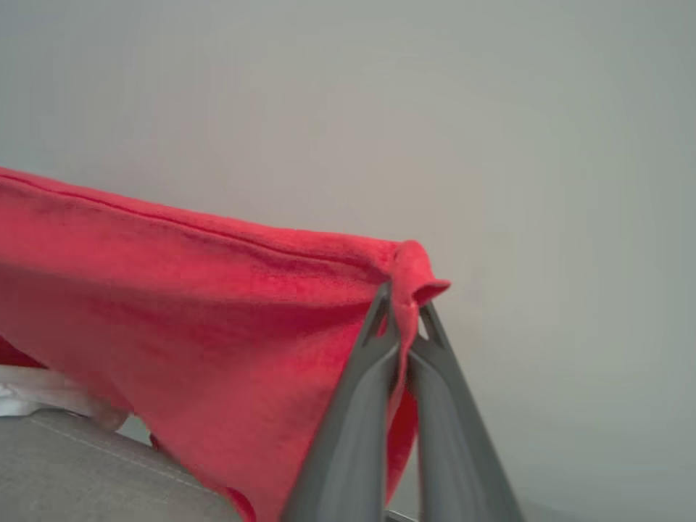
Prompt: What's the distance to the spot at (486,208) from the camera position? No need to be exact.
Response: 22 centimeters

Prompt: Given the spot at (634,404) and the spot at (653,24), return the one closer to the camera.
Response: the spot at (653,24)

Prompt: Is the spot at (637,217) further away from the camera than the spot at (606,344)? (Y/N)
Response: N

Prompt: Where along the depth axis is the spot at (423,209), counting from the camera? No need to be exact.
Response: 24 centimeters

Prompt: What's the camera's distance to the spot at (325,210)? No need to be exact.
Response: 27 centimeters

